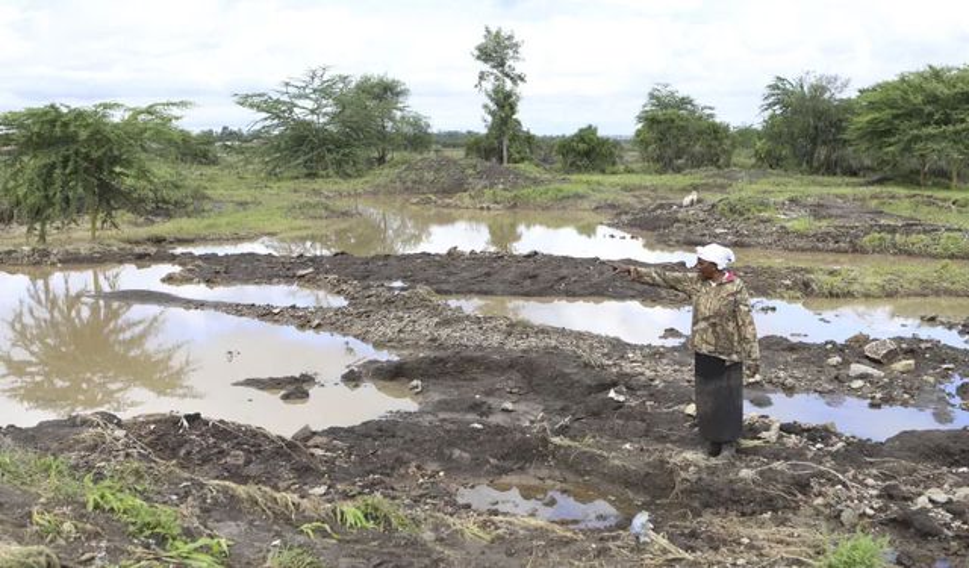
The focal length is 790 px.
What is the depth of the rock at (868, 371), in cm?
842.2
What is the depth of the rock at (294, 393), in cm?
824.2
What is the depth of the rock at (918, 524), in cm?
475.8
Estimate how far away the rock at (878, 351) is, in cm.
901.6
